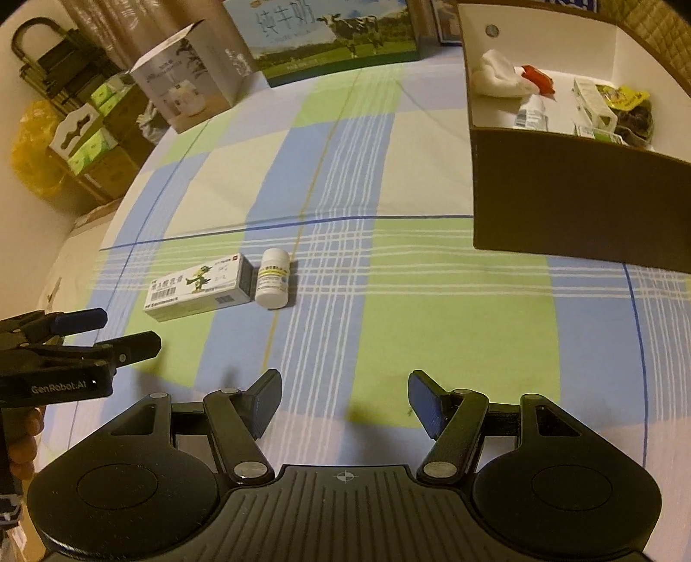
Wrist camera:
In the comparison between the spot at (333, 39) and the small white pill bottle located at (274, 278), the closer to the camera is the small white pill bottle located at (274, 278).
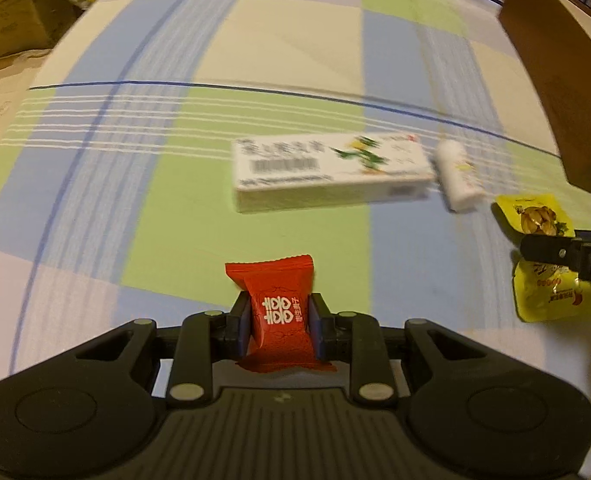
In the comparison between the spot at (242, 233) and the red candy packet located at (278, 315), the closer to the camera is the red candy packet located at (278, 315).
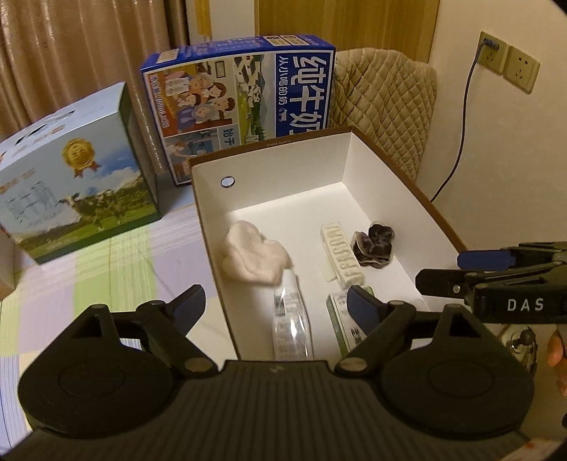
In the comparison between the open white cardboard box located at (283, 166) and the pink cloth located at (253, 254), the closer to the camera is the pink cloth.
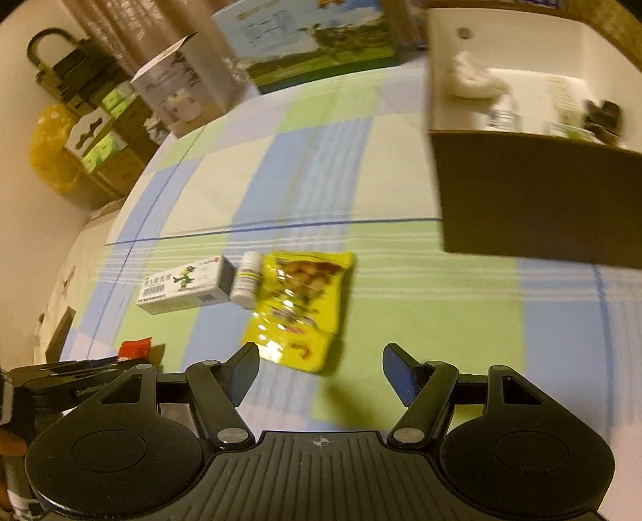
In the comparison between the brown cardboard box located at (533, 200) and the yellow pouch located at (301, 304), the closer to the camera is the brown cardboard box.
